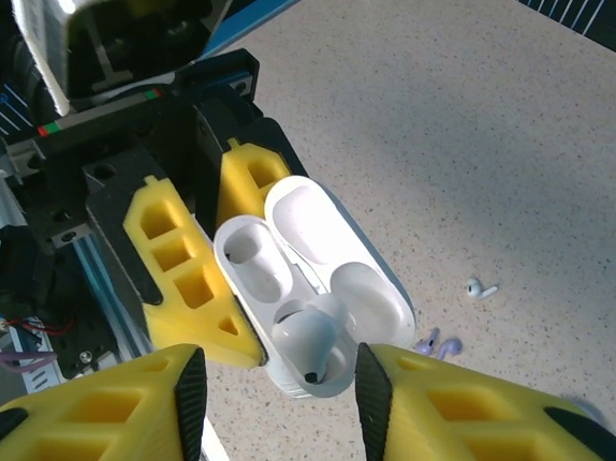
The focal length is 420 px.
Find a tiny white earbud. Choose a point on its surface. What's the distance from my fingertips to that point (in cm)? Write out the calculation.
Where the fingertips would meet: at (280, 363), depth: about 9.3 cm
Tiny white earbud: at (479, 290), depth: about 45.2 cm
Ahead = object depth - fingertip depth = 45.2 - 9.3 = 35.9 cm
Right of the fingertips: about 22.0 cm
Down from the fingertips: about 5.4 cm
Distance = sqrt(ahead^2 + right^2 + down^2) = sqrt(35.9^2 + 22.0^2 + 5.4^2) = 42.4 cm
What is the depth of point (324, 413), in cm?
43.2
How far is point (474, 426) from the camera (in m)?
0.057
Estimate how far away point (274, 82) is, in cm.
66.2
